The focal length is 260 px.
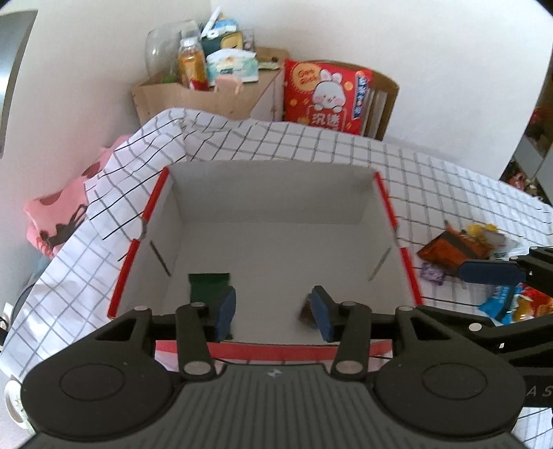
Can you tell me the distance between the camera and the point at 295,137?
537 mm

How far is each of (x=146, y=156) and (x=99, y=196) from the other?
12.4 cm

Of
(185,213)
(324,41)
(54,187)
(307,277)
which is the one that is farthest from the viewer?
(324,41)

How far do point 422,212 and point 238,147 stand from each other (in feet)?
1.242

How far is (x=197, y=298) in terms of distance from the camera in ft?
0.972

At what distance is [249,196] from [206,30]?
2.564 feet

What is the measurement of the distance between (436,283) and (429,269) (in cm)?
2.5

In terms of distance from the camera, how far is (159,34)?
477 millimetres

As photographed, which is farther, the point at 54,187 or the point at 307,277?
the point at 54,187

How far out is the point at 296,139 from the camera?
532mm

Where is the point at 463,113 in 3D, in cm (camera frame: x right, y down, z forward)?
(88.9, -55.4, 88.2)

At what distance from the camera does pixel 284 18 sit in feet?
2.613

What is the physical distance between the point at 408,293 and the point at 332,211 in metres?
0.176

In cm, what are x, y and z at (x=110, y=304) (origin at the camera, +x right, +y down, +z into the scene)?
(-14.2, 6.4, 18.7)

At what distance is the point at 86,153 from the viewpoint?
1.573 feet

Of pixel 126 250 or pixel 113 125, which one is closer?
pixel 126 250

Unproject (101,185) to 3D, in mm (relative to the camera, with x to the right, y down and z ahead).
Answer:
(-322, -85, 402)

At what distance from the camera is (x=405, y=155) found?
0.516 meters

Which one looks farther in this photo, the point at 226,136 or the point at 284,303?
the point at 226,136

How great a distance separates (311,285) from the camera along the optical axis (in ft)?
1.056

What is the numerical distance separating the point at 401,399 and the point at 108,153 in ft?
2.187

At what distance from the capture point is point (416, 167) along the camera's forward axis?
0.490 metres

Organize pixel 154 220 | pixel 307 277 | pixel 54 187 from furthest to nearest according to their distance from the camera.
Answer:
1. pixel 54 187
2. pixel 307 277
3. pixel 154 220
